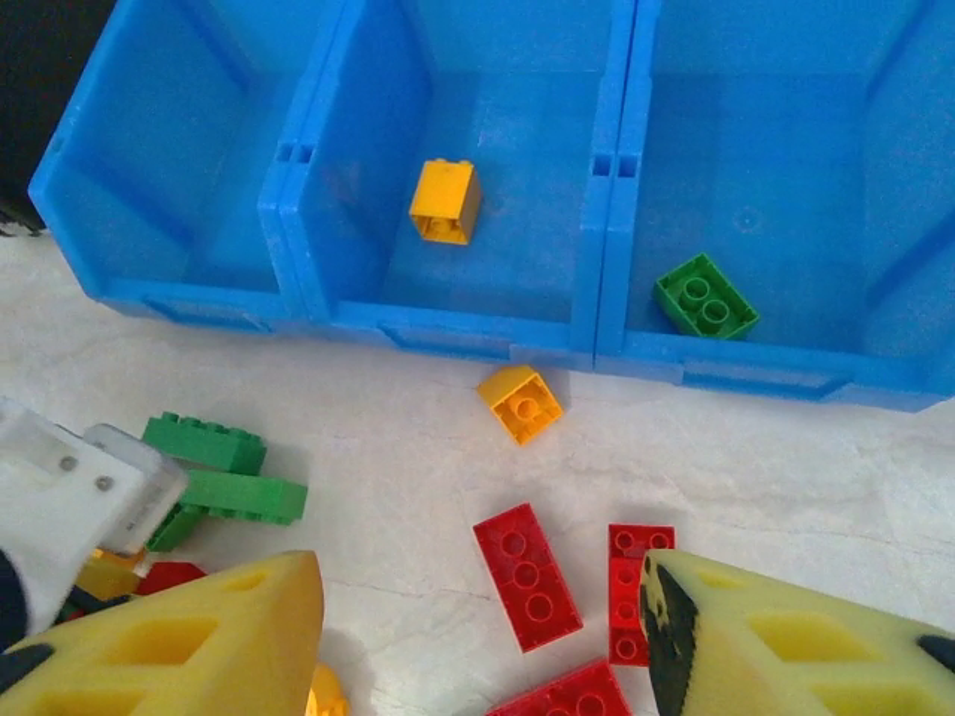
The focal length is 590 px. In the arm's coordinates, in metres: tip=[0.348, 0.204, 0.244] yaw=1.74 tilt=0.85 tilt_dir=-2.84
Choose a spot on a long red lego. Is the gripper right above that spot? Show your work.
Long red lego: pixel (525, 573)
Where the gripper would land: (546, 588)
Error right in the picture ≈ -0.010 m
Error up in the picture ≈ 0.008 m
Picture right, in the arm's axes = (cos(yaw), sin(yaw)) = (cos(1.74), sin(1.74)) = (-0.168, 0.986)
Picture up, in the arm's axes = (-sin(yaw), cos(yaw)) = (-0.986, -0.168)
Move = error right × picture right + error up × picture up = -0.010 × (-0.168, 0.986) + 0.008 × (-0.986, -0.168) = (-0.006, -0.011) m
Target = tip + move = (0.348, 0.204) + (-0.006, -0.011) = (0.342, 0.193) m
Length of the move = √((-0.006)² + (-0.011)²) = 0.013 m
Lined up (within 0.02 m)? 0.013 < 0.02, so yes
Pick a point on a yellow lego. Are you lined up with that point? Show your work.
Yellow lego: pixel (445, 205)
Where the gripper would land: (546, 588)
Error right in the picture ≈ -0.047 m
Error up in the picture ≈ 0.215 m
Picture right, in the arm's axes = (cos(yaw), sin(yaw)) = (cos(1.74), sin(1.74)) = (-0.168, 0.986)
Picture up, in the arm's axes = (-sin(yaw), cos(yaw)) = (-0.986, -0.168)
Move = error right × picture right + error up × picture up = -0.047 × (-0.168, 0.986) + 0.215 × (-0.986, -0.168) = (-0.204, -0.082) m
Target = tip + move = (0.348, 0.204) + (-0.204, -0.082) = (0.144, 0.122) m
Length of the move = √((-0.204)² + (-0.082)²) = 0.220 m
Lined up (within 0.02 m)? 0.220 ≥ 0.02, so no
